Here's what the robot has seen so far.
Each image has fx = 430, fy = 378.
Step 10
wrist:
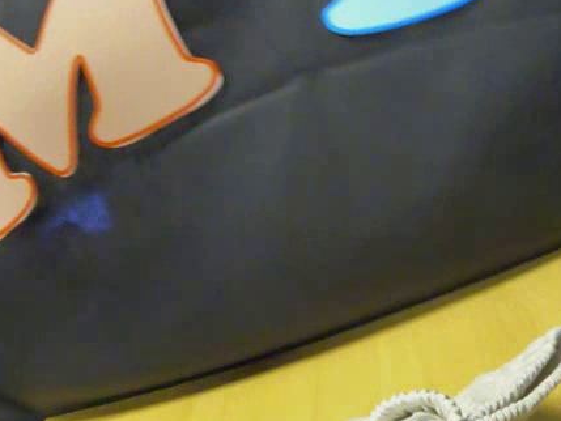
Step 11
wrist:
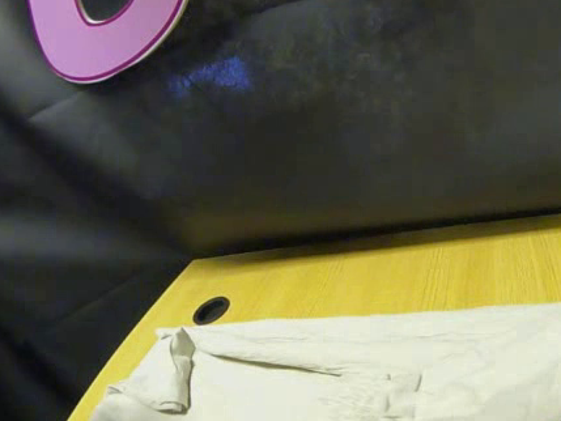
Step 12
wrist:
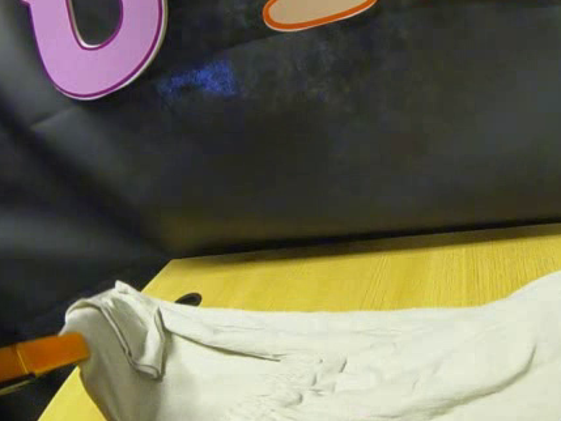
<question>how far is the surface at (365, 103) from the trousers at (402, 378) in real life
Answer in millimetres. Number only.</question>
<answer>321</answer>
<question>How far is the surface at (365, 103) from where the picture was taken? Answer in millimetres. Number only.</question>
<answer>445</answer>
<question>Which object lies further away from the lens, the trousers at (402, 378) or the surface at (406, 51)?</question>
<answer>surface at (406, 51)</answer>
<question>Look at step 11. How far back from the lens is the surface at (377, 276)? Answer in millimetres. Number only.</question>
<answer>459</answer>
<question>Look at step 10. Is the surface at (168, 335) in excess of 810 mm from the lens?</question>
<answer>No.</answer>
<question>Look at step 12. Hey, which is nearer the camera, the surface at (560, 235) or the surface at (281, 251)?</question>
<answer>surface at (560, 235)</answer>
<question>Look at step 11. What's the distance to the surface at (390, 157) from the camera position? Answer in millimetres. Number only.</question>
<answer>427</answer>
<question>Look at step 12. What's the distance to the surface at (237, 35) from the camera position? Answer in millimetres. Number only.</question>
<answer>439</answer>
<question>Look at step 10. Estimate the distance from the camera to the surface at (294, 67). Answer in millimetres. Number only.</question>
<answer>396</answer>
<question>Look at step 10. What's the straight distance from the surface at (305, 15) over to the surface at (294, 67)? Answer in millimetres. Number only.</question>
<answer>63</answer>
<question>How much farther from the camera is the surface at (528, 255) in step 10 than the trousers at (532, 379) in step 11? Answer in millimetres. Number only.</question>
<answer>224</answer>
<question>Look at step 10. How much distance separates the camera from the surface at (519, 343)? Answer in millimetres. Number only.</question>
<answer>337</answer>
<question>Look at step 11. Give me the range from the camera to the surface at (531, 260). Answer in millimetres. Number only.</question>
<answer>379</answer>
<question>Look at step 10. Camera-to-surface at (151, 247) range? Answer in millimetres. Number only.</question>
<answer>463</answer>
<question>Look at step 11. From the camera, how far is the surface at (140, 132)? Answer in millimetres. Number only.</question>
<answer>494</answer>
